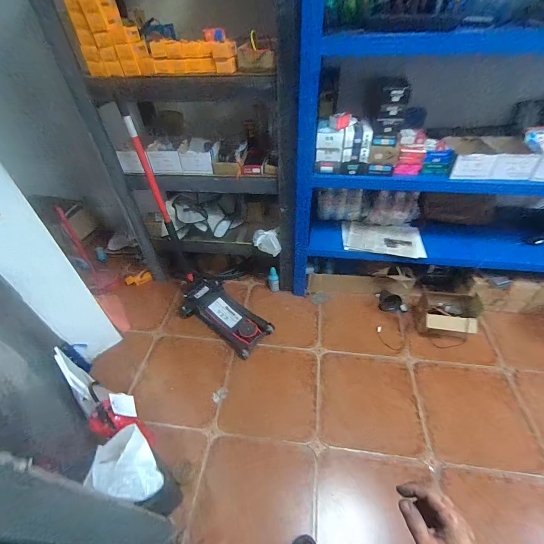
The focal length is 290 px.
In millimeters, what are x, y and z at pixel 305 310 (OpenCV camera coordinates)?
(207, 240, 1775)

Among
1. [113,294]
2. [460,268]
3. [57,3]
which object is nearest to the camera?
[57,3]

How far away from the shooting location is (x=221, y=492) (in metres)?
1.186

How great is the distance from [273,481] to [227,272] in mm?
1223

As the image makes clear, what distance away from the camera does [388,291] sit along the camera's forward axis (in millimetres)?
1768

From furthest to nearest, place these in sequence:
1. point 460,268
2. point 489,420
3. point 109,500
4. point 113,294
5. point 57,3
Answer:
point 113,294 > point 460,268 > point 489,420 > point 57,3 > point 109,500

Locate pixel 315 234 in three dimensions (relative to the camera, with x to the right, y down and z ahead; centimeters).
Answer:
(27.1, -23.5, 177.1)

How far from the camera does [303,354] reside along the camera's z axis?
1604mm

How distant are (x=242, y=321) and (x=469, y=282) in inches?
52.81

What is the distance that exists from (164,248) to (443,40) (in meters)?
1.771

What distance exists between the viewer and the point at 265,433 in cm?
133.7

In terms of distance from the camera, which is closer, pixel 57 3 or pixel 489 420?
pixel 57 3

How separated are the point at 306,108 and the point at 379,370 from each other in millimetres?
1306

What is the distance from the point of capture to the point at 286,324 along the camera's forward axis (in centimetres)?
171.1

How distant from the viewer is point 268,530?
1.127 metres

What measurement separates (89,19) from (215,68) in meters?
0.509

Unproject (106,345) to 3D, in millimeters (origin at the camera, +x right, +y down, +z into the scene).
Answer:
(-946, 417, 1629)

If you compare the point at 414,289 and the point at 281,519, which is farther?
the point at 414,289

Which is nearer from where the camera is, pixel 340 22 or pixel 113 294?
pixel 340 22

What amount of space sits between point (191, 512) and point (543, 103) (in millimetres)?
2418

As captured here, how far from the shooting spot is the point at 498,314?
1.594m

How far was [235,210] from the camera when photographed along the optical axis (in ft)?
5.797

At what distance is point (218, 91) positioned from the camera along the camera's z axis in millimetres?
1530
